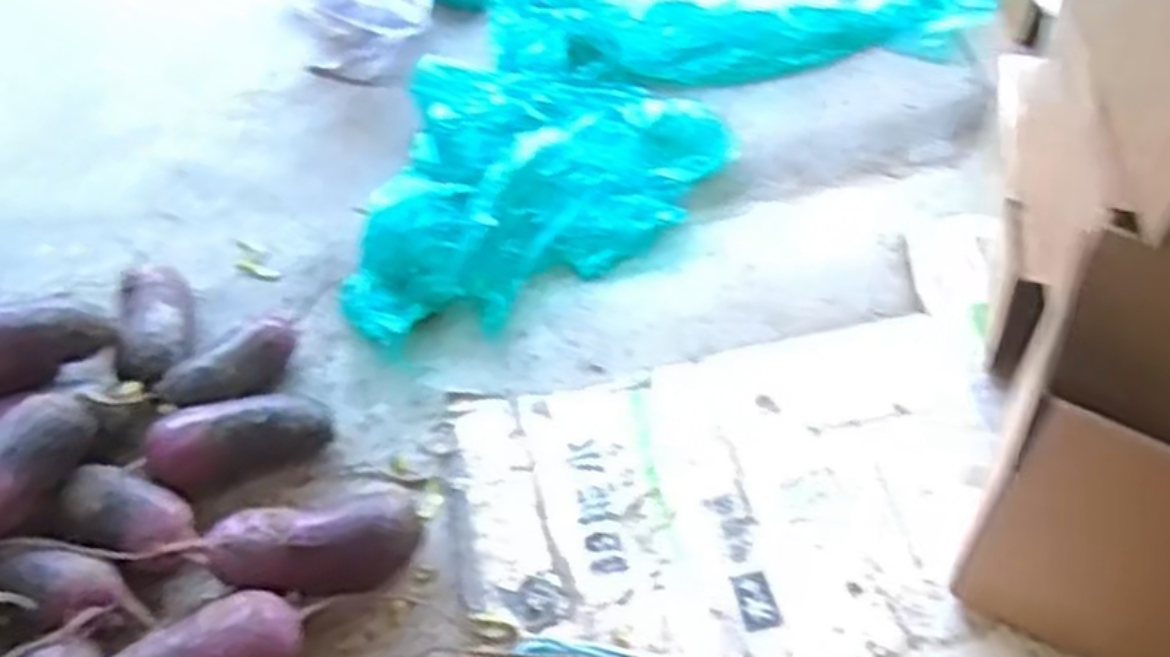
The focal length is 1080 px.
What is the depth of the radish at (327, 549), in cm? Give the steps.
Edges: (208, 563), (424, 529)
True size ≈ 15.5 cm
Apparent size = √((424 − 208)² + (563 − 529)²) = 219 px
Distance = focal length × true size / apparent size = 1080 × 15.5 / 219 = 76.4 cm
